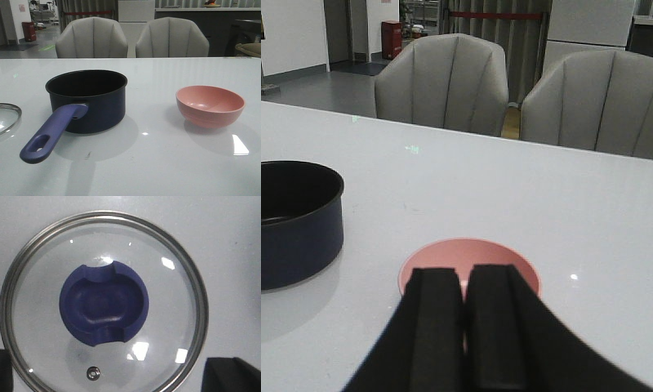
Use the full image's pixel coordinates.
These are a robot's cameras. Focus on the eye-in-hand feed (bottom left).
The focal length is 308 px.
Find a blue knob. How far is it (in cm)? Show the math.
Pixel: (103, 302)
Edges: (59, 308), (148, 299)
Apparent size = √((148 - 59)² + (308 - 299)²) = 89 px
Physical size ≈ 6.1 cm
Depth = focal length × physical size / apparent size = 308 × 6.1 / 89 = 21.1 cm
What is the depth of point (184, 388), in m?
0.256
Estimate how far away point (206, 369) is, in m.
0.117
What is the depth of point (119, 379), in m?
0.257
